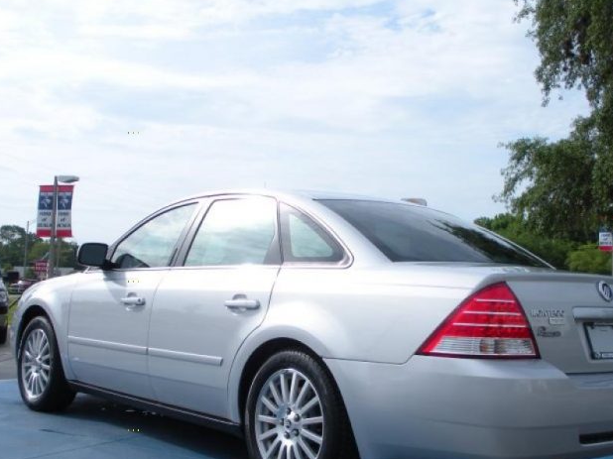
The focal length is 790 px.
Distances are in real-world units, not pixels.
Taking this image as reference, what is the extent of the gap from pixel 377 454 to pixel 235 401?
102 centimetres

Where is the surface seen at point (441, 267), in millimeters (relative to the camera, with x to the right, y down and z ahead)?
(651, 181, 3783)

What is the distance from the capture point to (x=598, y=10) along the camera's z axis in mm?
14006

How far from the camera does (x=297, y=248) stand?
4.34m

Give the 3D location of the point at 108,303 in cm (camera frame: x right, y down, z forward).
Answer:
(-134, 51, 540)

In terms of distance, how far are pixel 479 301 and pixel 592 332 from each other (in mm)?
644

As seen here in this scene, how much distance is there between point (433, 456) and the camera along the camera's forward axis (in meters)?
3.42

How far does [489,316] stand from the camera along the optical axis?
340 centimetres

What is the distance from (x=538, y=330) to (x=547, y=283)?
0.29 metres

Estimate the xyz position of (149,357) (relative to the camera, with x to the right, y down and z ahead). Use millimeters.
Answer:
(-966, 787, 4884)

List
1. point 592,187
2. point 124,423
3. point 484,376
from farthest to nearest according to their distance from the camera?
point 592,187 > point 124,423 > point 484,376

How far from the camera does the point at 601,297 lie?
3744 millimetres

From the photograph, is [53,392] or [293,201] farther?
[53,392]

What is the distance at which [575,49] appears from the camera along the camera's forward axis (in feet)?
52.6

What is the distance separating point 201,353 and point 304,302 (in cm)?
83

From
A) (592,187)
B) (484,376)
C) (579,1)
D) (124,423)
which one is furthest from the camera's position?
(592,187)

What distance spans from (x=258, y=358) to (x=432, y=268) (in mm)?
1091

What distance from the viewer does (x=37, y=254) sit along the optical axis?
251ft

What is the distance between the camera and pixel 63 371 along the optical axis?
5.85 meters

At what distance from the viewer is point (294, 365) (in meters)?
3.93

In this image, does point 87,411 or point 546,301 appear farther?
point 87,411

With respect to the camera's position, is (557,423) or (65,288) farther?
(65,288)

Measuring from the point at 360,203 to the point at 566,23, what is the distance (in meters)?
12.4
